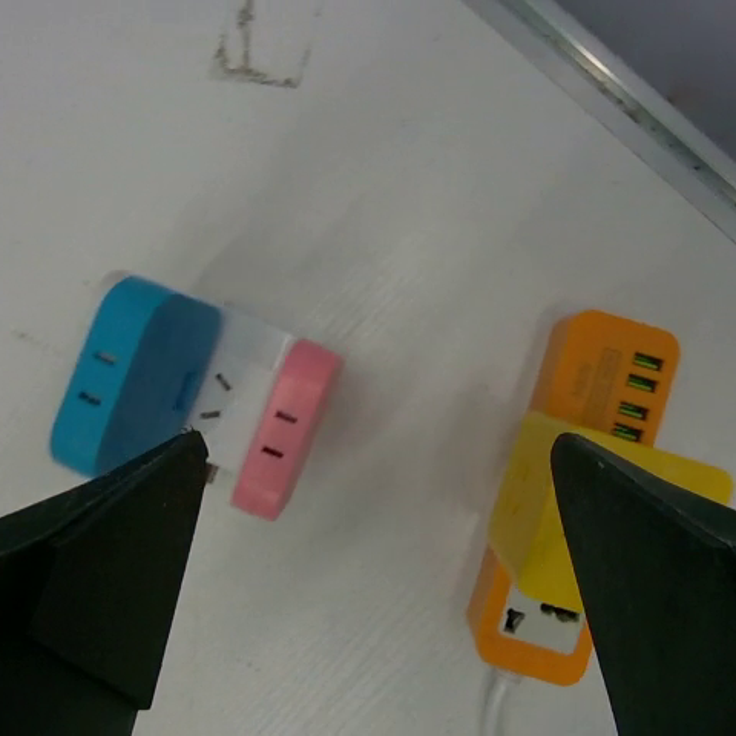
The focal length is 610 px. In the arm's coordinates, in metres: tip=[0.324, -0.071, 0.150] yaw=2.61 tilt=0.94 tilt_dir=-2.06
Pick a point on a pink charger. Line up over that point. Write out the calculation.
Pink charger: at (304, 382)
Going straight down, the gripper lands at: (398, 432)
Gap right in the image ≈ -0.029 m
Gap up in the image ≈ 0.019 m
Image right, in the arm's axes = (cos(yaw), sin(yaw)) = (cos(2.61), sin(2.61)) = (-0.862, 0.507)
Image up, in the arm's axes = (-sin(yaw), cos(yaw)) = (-0.507, -0.862)
Move = gap right × image right + gap up × image up = -0.029 × (-0.862, 0.507) + 0.019 × (-0.507, -0.862) = (0.015, -0.031) m
New position = tip + move = (0.324, -0.071) + (0.015, -0.031) = (0.339, -0.102) m
Length of the move = √(0.015² + (-0.031)²) = 0.034 m
Lined up before moving (within 0.02 m)? 0.034 ≥ 0.02, so no
